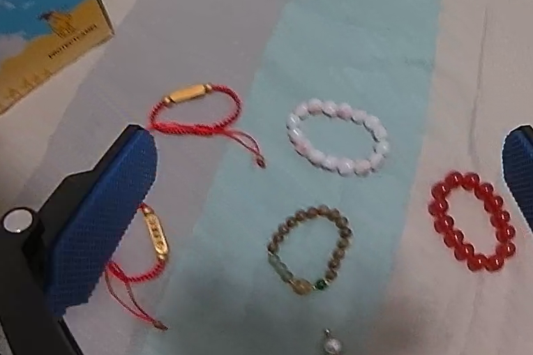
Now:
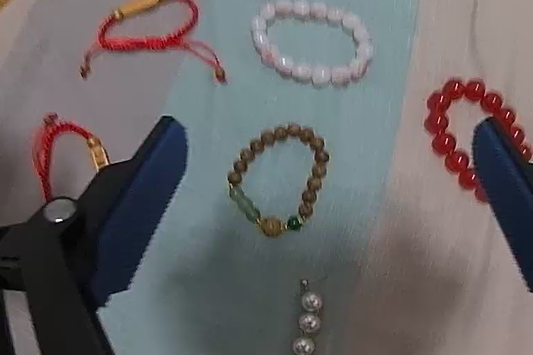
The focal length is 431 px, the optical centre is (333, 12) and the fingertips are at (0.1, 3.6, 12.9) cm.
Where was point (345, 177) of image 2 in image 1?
[364, 249]
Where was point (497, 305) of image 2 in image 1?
[484, 353]
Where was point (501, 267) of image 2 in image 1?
[488, 323]
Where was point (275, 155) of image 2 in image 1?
[306, 230]
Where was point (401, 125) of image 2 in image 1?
[410, 209]
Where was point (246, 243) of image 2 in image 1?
[280, 299]
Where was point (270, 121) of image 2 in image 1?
[303, 202]
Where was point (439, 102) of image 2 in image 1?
[441, 190]
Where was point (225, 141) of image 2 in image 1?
[266, 216]
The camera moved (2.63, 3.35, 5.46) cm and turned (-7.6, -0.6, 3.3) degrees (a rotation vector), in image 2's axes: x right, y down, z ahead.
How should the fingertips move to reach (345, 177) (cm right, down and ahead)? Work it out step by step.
Same point in image 1: (364, 249)
Lens distortion: too large to triangulate
Depth ≈ 23.3 cm
Right of the camera ≈ 0.7 cm
Down from the camera ≈ 9.5 cm
Offset = (right, down, depth) − fingertips = (0.7, 9.5, 23.3) − (0.1, 3.6, 12.9) = (0.6, 5.9, 10.4) cm
If I closed now, would that point be between the fingertips? no
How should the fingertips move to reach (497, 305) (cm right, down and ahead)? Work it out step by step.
Same point in image 1: (484, 353)
Lens distortion: too large to triangulate
Depth ≈ 19.1 cm
Right of the camera ≈ 9.4 cm
Down from the camera ≈ 16.8 cm
Offset = (right, down, depth) − fingertips = (9.4, 16.8, 19.1) − (0.1, 3.6, 12.9) = (9.3, 13.2, 6.2) cm
If I closed now, would that point be between the fingertips? no
